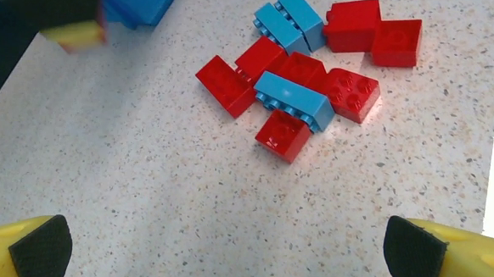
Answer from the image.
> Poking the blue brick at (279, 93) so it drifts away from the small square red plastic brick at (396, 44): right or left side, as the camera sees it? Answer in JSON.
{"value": "right"}
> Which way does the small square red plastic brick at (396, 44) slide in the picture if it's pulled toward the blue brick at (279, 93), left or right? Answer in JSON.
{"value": "left"}
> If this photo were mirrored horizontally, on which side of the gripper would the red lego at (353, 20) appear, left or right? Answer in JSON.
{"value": "left"}
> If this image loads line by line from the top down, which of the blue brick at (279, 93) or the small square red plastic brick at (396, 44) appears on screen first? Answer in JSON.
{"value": "the small square red plastic brick"}
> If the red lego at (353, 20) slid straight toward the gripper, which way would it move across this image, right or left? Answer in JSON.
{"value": "left"}
